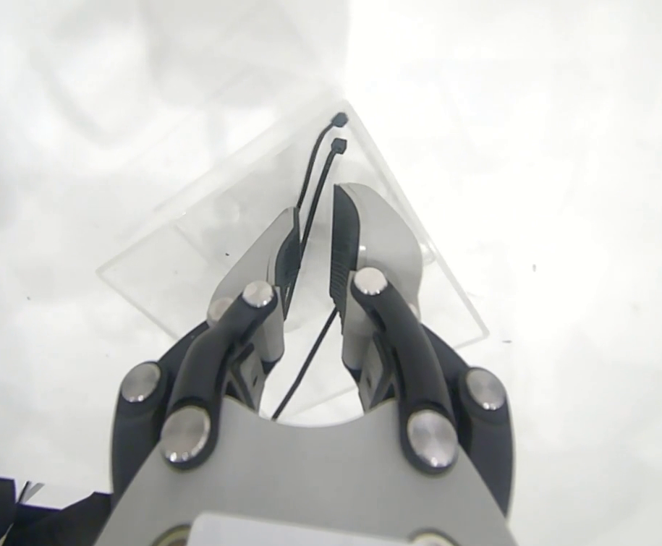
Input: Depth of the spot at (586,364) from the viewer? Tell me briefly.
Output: Somewhere near 0.196 m.
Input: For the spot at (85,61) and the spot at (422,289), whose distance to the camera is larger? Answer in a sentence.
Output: The spot at (422,289) is the farther one.
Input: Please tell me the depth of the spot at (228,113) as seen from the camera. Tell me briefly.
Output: Approximately 0.107 m.
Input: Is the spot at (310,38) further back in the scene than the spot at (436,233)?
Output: no
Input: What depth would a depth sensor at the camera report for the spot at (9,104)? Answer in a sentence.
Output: I'd estimate 0.101 m.
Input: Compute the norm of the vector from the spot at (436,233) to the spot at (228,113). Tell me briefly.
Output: Just about 0.099 m.
